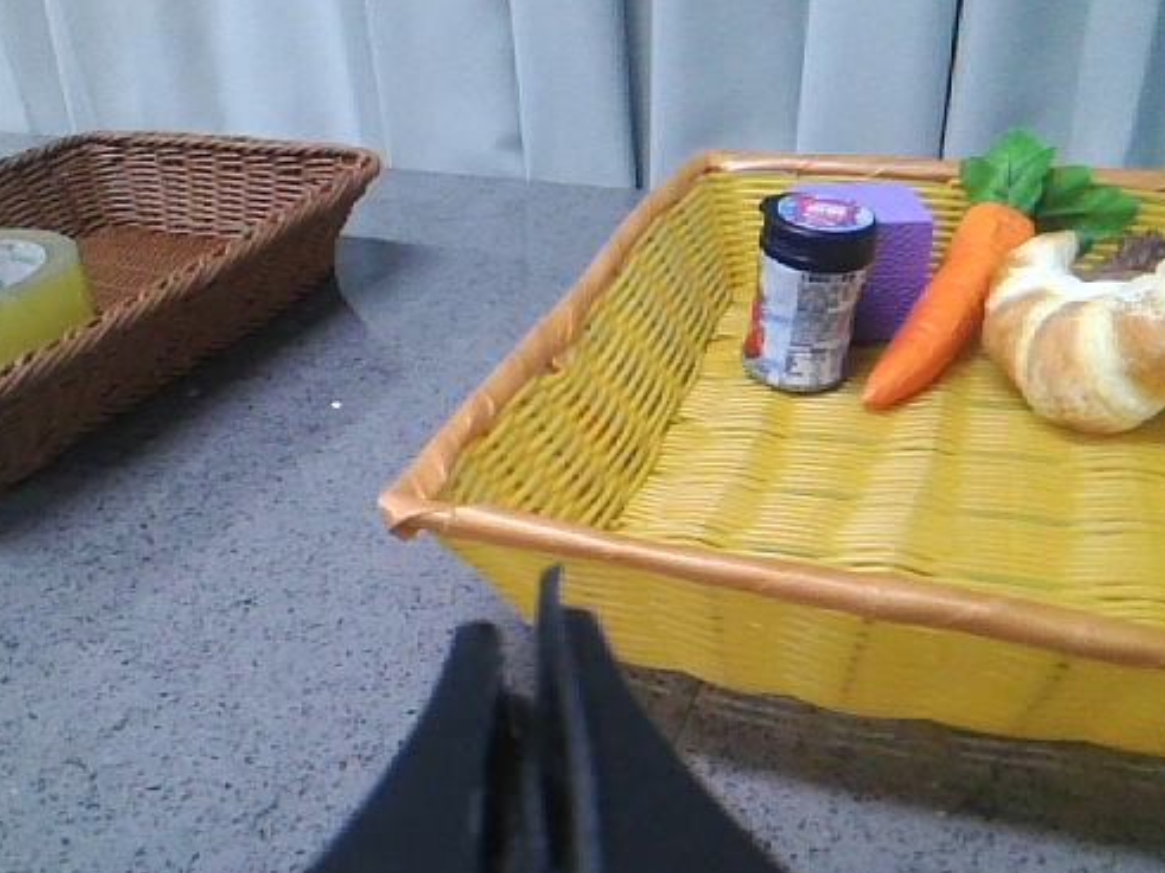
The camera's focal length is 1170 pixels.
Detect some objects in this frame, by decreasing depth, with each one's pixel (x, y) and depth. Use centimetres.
purple box: [900, 269], 53.8 cm
orange carrot: [947, 314], 52.0 cm

